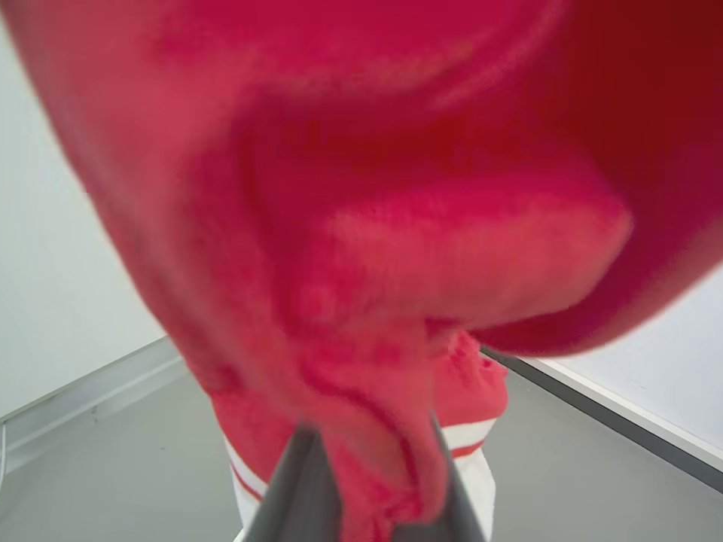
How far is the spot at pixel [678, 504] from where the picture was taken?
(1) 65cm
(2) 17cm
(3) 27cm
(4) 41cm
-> (4) 41cm
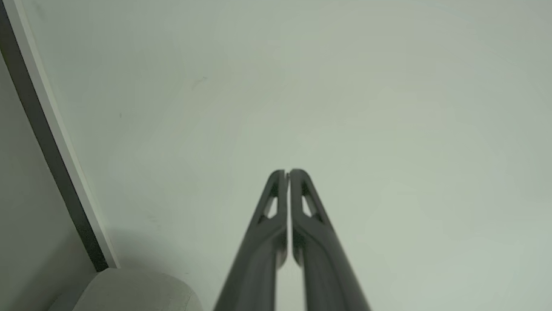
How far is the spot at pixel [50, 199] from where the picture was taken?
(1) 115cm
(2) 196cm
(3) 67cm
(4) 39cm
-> (3) 67cm
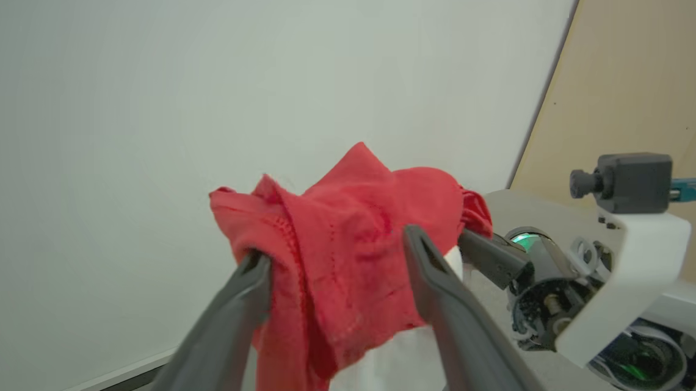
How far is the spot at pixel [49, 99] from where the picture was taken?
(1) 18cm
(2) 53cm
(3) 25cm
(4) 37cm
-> (4) 37cm
